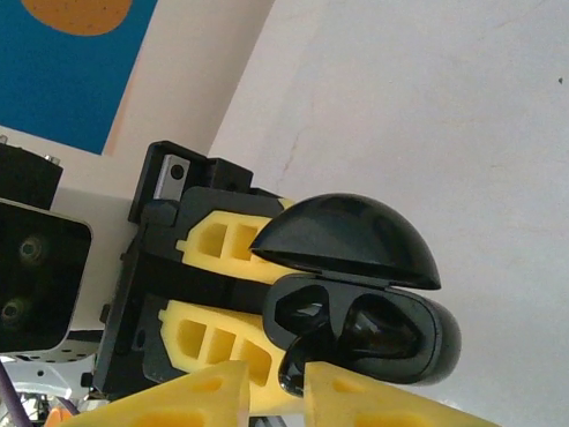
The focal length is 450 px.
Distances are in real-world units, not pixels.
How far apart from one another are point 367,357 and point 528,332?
21.5cm

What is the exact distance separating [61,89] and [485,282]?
0.58m

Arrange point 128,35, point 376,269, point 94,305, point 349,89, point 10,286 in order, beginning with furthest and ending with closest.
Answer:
point 128,35 > point 349,89 > point 94,305 > point 10,286 > point 376,269

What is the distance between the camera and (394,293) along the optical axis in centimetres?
10.0

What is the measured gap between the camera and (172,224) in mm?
150

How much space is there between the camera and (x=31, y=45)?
0.57 m

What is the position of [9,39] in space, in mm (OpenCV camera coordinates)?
(-346, -219, 556)

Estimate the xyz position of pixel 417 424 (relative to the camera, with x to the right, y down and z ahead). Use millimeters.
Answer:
(20, 32, 69)

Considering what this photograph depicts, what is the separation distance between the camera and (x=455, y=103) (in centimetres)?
35.0

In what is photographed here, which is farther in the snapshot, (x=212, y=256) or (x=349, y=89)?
(x=349, y=89)

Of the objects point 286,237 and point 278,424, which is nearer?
point 286,237

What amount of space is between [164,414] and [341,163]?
38.3 centimetres

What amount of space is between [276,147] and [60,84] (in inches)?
12.54

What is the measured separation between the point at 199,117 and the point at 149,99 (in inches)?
3.26

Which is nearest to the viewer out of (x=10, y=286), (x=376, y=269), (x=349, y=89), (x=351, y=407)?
(x=351, y=407)

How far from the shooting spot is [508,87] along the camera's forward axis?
0.32m

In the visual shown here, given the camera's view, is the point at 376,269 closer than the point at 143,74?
Yes

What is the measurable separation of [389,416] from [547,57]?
1.016ft

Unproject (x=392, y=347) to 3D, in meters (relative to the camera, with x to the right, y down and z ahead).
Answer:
(0.023, 0.029, 0.098)

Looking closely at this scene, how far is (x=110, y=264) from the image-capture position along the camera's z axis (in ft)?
0.55

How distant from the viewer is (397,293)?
0.10 m

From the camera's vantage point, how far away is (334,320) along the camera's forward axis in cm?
10.6

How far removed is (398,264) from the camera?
91mm
